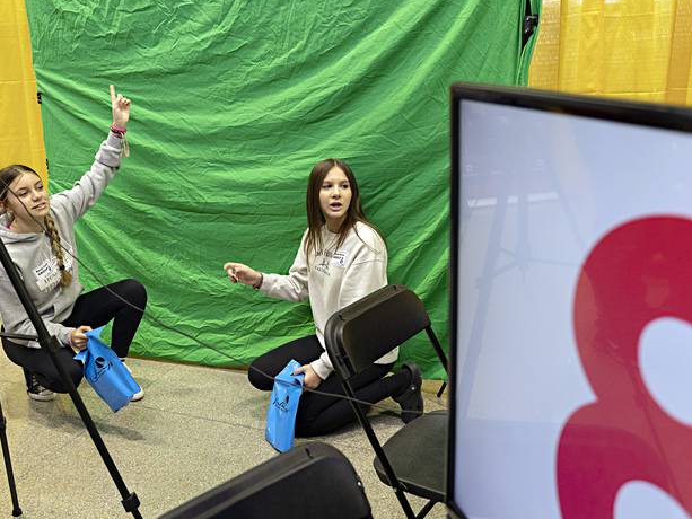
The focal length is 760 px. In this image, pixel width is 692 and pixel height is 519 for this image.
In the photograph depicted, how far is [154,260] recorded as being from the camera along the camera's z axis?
3.04 m

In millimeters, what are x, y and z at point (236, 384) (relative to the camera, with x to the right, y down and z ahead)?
(-419, 478, 2920)

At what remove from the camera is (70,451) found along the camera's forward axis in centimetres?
247

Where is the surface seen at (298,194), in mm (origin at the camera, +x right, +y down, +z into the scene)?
(-172, -235, 2765)

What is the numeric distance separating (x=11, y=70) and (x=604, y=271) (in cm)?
345

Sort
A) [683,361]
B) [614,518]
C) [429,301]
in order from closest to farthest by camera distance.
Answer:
[683,361] < [614,518] < [429,301]

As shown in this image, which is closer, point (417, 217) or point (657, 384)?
point (657, 384)

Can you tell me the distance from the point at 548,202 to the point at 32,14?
2904 mm

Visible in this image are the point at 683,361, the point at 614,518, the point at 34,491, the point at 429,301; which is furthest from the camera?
the point at 429,301

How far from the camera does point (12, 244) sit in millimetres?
2504

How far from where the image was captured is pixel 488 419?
76 centimetres

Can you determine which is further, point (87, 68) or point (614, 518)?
point (87, 68)

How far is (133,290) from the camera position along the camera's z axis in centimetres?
284

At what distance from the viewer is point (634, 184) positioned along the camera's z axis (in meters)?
0.52

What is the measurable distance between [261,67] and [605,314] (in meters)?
2.31

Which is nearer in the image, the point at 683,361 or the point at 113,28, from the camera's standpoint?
the point at 683,361

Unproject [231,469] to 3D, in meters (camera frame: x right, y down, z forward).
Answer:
(-0.35, 0.65, 2.34)

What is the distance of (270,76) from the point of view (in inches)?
106

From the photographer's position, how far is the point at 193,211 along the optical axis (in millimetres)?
2943

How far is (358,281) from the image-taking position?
2494mm

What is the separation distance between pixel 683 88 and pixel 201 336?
1941 millimetres

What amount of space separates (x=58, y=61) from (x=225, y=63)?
28.8 inches

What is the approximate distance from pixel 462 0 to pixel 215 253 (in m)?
1.30
